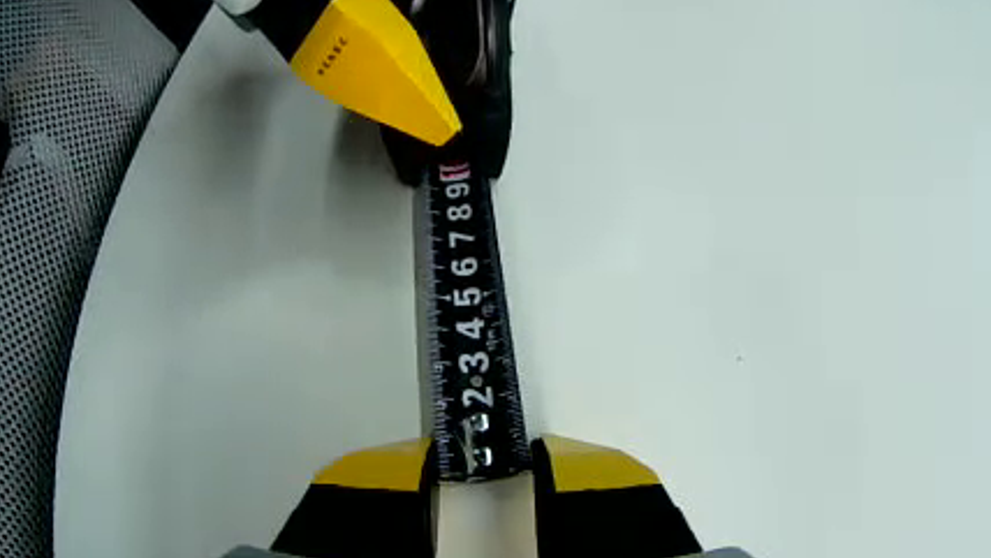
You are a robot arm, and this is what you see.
How wide should I open the fingers to get around the black tape measure?

About 23 millimeters.

